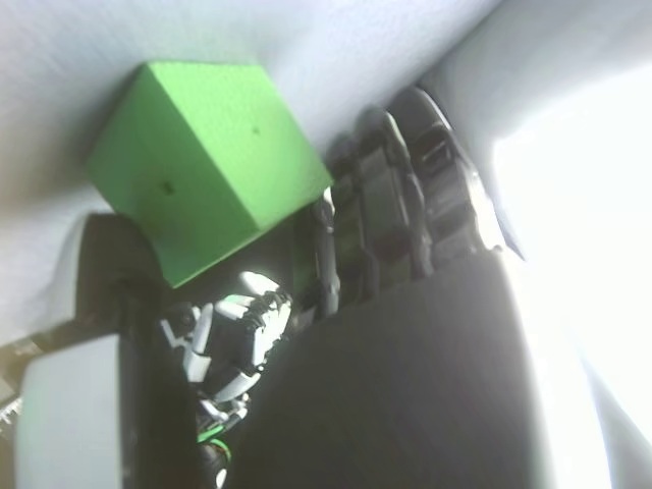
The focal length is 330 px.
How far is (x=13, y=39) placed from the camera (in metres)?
0.08

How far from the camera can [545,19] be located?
0.29 meters
